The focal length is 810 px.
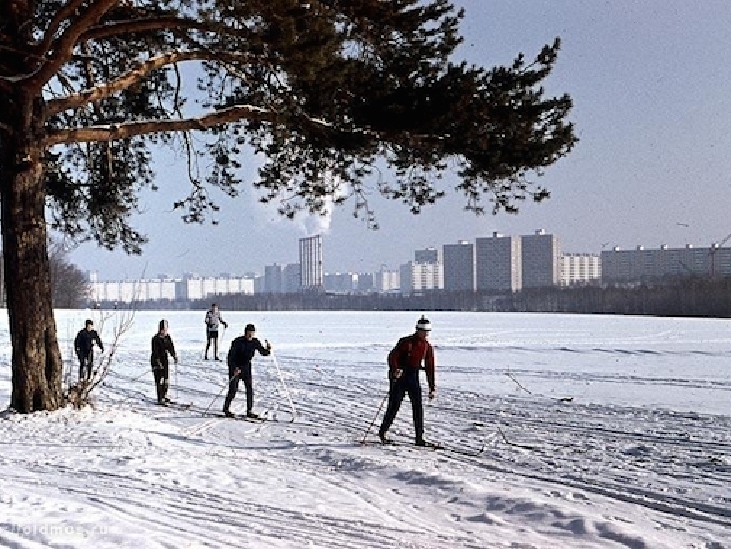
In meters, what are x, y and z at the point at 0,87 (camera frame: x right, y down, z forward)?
(-5.54, -2.83, 12.31)

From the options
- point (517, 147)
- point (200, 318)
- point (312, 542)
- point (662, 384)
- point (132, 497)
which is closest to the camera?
point (312, 542)

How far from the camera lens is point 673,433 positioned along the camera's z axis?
11.7 meters

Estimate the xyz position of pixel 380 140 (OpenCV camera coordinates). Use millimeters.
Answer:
(227, -1993, 11999)

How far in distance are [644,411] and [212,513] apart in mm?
9450

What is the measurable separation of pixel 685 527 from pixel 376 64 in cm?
747

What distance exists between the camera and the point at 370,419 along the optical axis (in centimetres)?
1349

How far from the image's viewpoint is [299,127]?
11.7m

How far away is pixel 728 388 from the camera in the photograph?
17537 millimetres

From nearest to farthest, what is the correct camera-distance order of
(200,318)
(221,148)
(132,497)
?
(132,497), (221,148), (200,318)

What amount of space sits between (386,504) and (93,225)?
10313 mm

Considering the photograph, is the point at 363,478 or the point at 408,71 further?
the point at 408,71

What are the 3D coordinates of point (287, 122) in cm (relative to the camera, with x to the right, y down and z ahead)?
(-108, -212, 1130)

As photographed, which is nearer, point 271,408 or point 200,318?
point 271,408

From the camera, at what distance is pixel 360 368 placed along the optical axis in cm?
2267

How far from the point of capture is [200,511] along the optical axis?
706 centimetres

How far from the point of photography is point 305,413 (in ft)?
46.5

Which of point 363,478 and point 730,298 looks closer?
point 363,478

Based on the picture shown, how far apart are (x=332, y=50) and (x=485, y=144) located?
2.62 m

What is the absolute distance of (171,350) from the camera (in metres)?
16.0

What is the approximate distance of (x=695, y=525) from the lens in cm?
672

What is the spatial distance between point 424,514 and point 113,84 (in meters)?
8.12

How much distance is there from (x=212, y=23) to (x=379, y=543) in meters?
6.38
